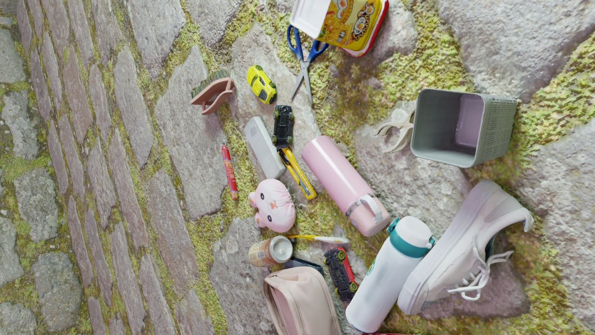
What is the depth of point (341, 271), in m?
0.804
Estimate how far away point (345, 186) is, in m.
0.723
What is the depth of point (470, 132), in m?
0.514
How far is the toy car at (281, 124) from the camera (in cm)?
89.4
